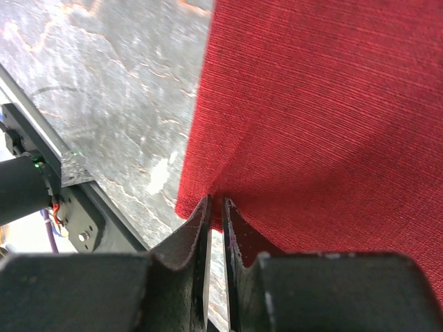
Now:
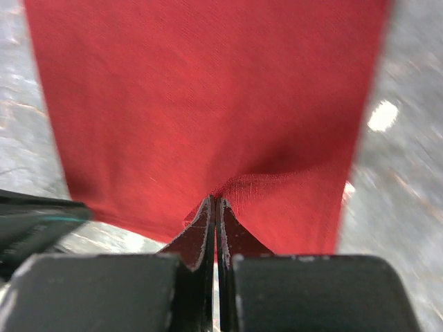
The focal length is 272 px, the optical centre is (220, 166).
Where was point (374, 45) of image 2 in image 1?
out of view
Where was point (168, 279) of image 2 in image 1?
on the gripper
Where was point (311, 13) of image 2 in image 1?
out of view
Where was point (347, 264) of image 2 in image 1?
on the gripper
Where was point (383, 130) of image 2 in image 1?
out of view
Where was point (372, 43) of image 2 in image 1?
out of view
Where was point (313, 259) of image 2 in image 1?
on the gripper
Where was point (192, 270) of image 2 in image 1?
on the gripper
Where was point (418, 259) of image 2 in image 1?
out of view
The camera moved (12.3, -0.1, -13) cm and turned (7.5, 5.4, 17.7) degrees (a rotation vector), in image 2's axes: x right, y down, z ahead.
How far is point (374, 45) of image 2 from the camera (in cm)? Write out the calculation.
In image 1: out of view, so can't triangulate
Depth by eye ≈ 13.9 cm
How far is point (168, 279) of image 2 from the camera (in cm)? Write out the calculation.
In image 1: it moves with the camera, so can't triangulate
Depth by eye ≈ 3.3 cm
